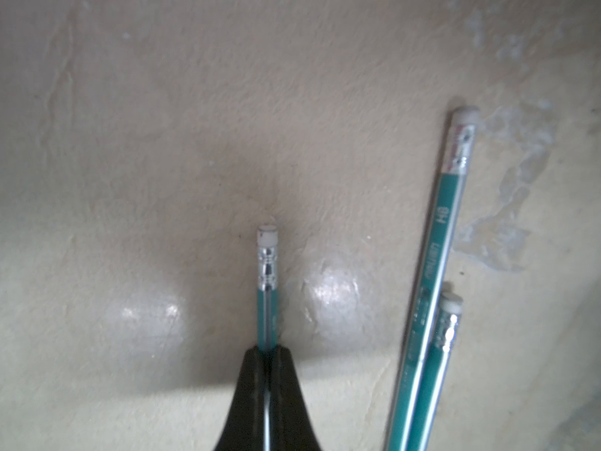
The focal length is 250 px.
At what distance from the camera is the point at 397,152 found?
78mm

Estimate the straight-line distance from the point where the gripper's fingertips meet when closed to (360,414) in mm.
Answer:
39

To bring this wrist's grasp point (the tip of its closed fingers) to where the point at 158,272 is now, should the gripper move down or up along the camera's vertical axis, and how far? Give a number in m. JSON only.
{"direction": "up", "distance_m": 0.035}

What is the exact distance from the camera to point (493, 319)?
0.328 ft

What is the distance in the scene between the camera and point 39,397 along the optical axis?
0.259ft

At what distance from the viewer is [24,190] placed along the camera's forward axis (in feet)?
0.206

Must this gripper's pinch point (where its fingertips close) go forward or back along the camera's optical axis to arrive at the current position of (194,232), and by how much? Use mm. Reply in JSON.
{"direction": "back", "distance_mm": 22}

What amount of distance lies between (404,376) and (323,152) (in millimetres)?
82

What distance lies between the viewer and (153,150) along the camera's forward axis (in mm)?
66

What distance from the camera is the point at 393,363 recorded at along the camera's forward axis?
0.319 feet

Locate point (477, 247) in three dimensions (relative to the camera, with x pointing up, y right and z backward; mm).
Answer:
(-7, 57, -91)

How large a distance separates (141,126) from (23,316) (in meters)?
0.070

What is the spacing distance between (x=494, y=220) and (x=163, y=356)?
0.384 ft

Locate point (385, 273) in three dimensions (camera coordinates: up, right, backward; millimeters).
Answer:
(-15, 27, -88)

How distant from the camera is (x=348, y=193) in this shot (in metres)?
0.079

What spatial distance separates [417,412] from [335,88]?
0.369 ft

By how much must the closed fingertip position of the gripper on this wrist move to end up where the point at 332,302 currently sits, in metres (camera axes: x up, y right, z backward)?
(0.025, 0.021, 0.009)

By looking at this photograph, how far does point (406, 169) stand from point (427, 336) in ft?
0.183

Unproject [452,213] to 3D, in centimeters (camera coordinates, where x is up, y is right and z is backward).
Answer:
(0.4, 4.6, -8.4)

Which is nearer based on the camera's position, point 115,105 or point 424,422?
point 115,105

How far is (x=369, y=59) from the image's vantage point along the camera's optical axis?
70mm

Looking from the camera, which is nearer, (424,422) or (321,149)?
(321,149)

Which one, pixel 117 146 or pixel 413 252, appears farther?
pixel 413 252

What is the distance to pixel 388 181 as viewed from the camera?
3.14 inches
